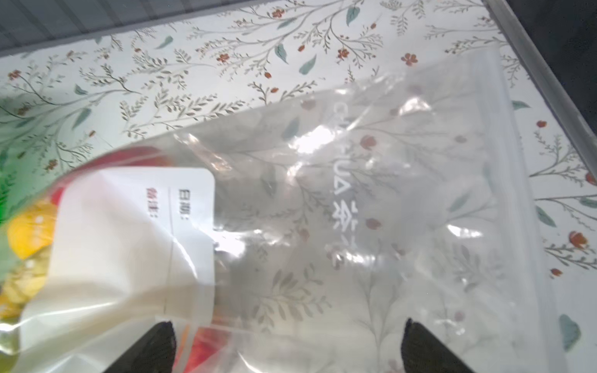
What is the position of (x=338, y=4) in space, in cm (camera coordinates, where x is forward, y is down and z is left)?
(33.0, -21.5, -5.0)

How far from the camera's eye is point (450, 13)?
30.2cm

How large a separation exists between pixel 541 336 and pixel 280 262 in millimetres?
181

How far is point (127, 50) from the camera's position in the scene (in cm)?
33.7

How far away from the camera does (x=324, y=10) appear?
0.328 m

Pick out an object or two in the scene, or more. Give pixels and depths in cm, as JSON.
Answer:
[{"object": "zip-top bag", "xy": [373, 204], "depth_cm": 22.2}, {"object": "stiffer zipper", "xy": [521, 188], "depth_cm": 21.6}]

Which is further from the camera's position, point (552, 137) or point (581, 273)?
point (552, 137)

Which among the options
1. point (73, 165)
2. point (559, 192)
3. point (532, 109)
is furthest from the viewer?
point (73, 165)

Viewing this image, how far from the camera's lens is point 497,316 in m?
0.182

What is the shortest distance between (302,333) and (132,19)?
46.7cm

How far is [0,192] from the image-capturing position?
0.266m

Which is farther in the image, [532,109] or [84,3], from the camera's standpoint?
[84,3]

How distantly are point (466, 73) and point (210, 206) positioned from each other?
27.5cm

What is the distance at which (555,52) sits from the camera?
30.5 centimetres

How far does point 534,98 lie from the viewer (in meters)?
0.247

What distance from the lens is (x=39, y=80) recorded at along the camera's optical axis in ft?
1.090

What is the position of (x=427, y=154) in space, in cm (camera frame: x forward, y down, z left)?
(23.6, -2.6, -11.4)

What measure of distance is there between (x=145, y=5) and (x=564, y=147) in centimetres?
51.7
